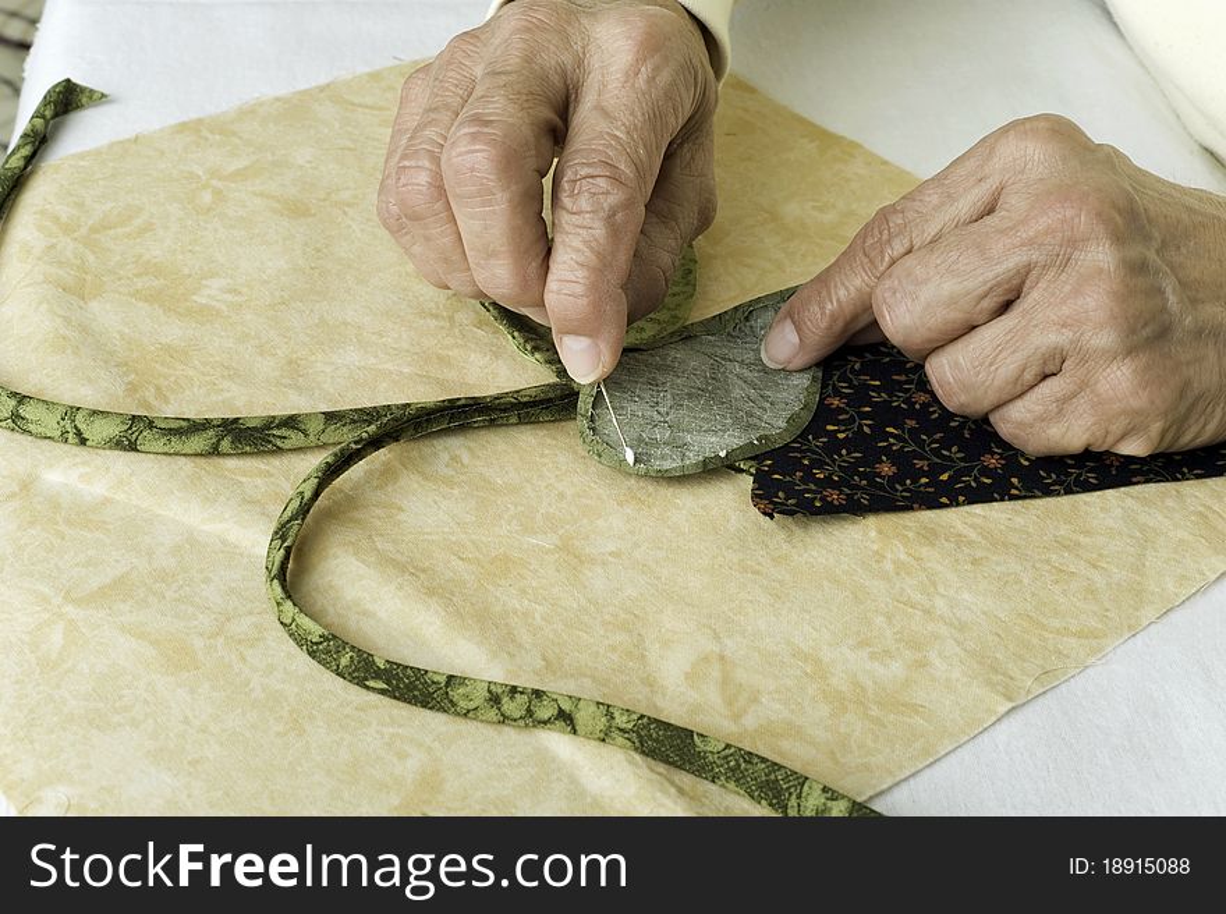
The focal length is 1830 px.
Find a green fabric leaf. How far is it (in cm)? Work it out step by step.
Position in the image: (698, 397)
Edges: (584, 436), (818, 369)
Size in pixels = sqrt((818 - 584)^2 + (436 - 369)^2) = 243 px
True size ≈ 7.2 cm
Distance from the camera = focal length * true size / size in pixels = 1830 * 7.2 / 243 = 54.2 cm
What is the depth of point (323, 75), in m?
0.662
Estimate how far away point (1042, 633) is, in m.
0.491
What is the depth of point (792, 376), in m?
0.553
